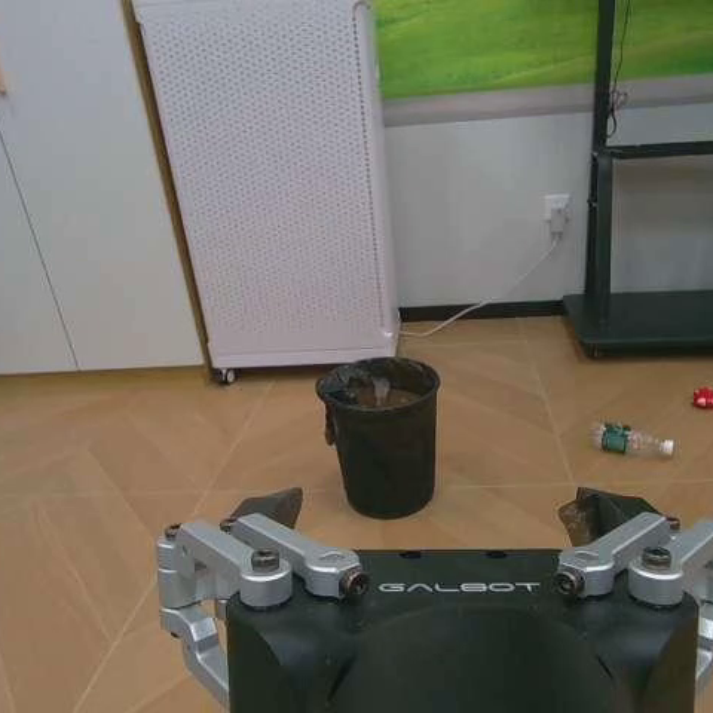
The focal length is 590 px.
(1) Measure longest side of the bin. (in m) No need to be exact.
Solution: around 0.3 meters
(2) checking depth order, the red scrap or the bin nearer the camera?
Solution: the bin
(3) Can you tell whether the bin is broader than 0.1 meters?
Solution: yes
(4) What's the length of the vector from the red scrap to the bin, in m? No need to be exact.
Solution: around 0.9 meters
